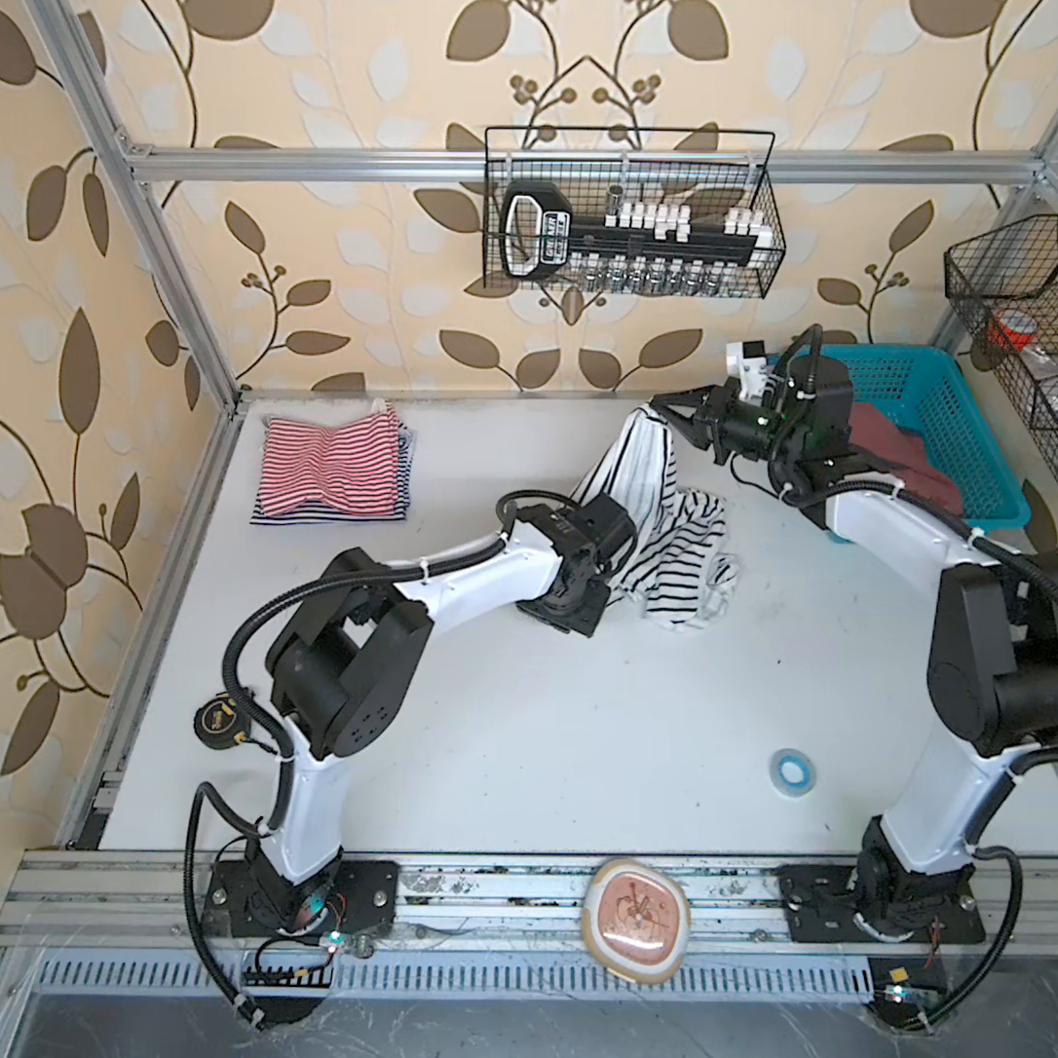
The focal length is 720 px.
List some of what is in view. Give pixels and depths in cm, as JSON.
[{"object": "black tool in basket", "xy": [539, 232], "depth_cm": 85.0}, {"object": "blue tape roll", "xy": [791, 771], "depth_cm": 84.5}, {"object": "red striped folded tank top", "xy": [356, 469], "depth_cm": 109.8}, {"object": "navy striped folded tank top", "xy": [407, 436], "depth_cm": 116.0}]
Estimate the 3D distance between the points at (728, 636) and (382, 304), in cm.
70.7
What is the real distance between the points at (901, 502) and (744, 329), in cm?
59.8
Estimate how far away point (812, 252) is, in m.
1.052
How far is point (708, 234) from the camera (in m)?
0.843
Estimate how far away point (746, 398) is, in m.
0.824
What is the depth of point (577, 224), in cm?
84.0
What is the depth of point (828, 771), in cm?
84.4
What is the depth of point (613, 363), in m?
1.218
